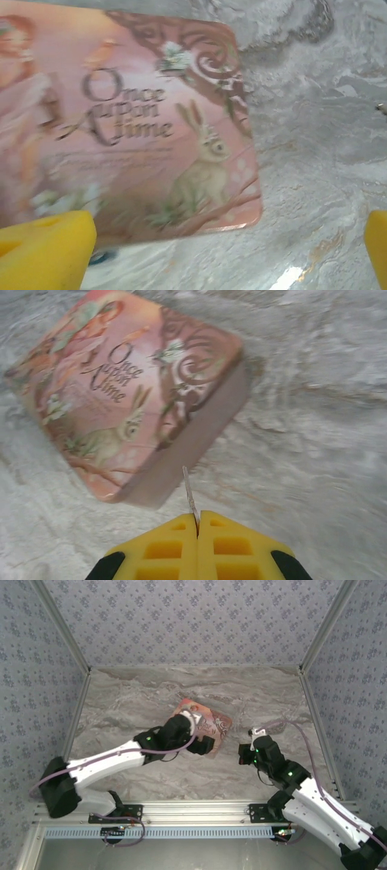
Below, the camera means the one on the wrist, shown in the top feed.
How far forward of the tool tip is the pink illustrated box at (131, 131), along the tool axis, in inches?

3.8 in

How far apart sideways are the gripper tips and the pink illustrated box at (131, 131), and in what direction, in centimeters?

Left: 6.4 cm

